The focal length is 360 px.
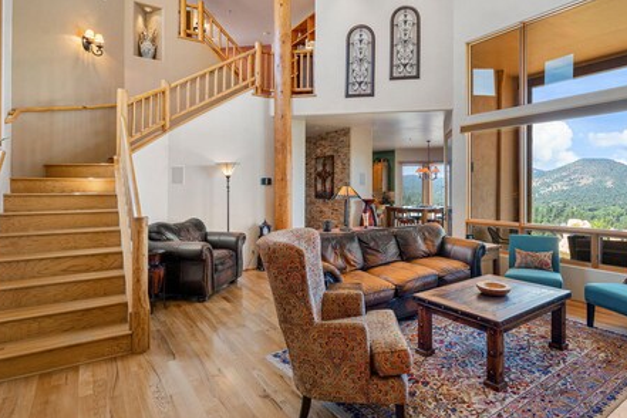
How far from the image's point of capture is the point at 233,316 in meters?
4.07

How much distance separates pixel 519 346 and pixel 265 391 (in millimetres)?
2205

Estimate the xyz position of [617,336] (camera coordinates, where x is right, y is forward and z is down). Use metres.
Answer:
(2.86, 3.15, 1.18)

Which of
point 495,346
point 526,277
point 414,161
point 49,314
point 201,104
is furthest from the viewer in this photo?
point 414,161

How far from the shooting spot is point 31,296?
10.9 feet

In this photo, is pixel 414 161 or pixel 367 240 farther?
pixel 414 161

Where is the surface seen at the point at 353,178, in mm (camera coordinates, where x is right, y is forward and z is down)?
(952, 8025, -729)

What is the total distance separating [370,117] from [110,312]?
5.03m

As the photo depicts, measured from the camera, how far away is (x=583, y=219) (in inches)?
168

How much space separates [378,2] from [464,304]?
5345 mm

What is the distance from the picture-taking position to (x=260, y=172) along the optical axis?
655cm

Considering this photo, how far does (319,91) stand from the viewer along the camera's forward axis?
20.7 feet

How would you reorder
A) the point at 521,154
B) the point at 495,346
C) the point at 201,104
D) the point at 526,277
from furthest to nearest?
1. the point at 201,104
2. the point at 521,154
3. the point at 526,277
4. the point at 495,346

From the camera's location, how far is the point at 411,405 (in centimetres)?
231

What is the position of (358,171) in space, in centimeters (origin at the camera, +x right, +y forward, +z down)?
(109, 811, -90)

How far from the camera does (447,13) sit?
550 centimetres

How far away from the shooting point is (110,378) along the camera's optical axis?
9.34 feet

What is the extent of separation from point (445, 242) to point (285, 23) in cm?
446

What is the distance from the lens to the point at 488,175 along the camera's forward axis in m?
5.30

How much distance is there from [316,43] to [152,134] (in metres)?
3.17

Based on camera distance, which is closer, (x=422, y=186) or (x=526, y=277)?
(x=526, y=277)

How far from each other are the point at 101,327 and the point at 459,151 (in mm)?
5064

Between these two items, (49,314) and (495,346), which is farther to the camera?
(49,314)
